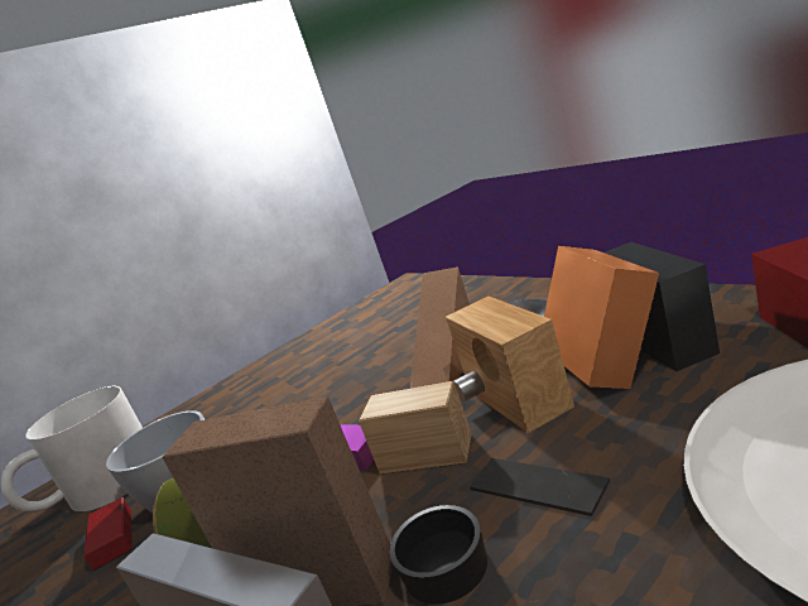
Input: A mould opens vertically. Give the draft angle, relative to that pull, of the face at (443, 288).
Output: 52 deg
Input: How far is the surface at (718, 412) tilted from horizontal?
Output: 32 deg
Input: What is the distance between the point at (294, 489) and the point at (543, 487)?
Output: 17.1 cm
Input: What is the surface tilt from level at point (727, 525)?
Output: 28 deg
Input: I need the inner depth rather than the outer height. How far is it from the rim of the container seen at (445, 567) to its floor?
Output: 1.7 cm
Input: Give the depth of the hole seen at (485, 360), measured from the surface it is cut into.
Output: 1.2 cm
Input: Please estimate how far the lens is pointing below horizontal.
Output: 19 deg
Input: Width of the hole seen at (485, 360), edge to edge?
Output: 4.0 cm
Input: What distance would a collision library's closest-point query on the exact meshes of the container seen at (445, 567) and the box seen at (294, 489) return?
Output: 0.7 cm
